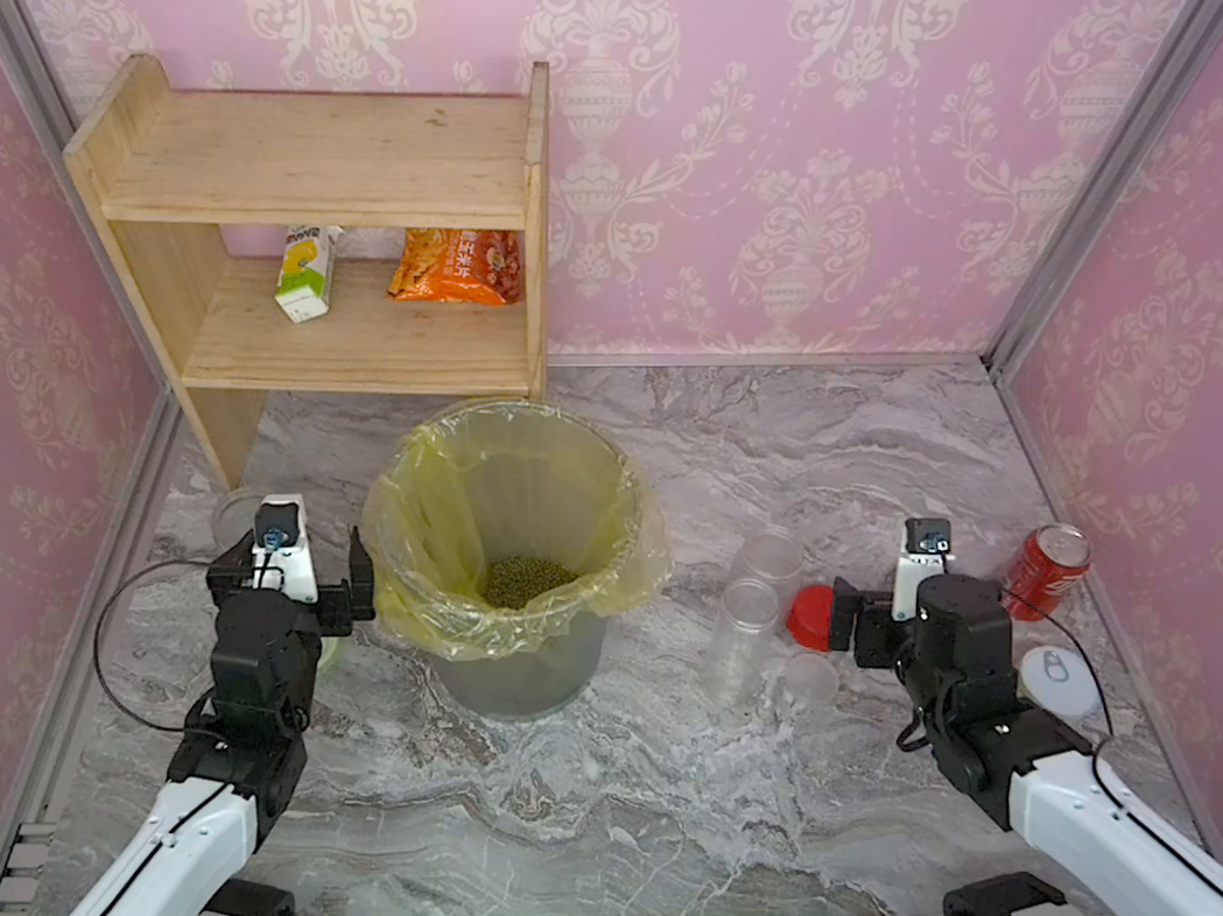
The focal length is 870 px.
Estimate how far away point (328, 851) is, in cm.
82.5
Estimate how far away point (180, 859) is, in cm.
53.0
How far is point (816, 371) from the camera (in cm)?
122.5
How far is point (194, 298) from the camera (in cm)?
95.2
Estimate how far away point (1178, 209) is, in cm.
92.3
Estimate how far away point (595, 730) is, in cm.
89.6
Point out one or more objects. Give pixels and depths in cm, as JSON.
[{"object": "clear plastic jar", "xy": [809, 683], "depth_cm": 92.1}, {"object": "pile of green mung beans", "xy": [514, 580], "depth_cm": 98.1}, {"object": "orange snack bag", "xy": [437, 266], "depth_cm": 96.8}, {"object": "green white carton box", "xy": [303, 290], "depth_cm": 94.1}, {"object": "wooden two-tier shelf", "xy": [275, 242], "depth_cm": 99.2}, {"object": "mesh trash bin", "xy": [557, 681], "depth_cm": 92.4}]
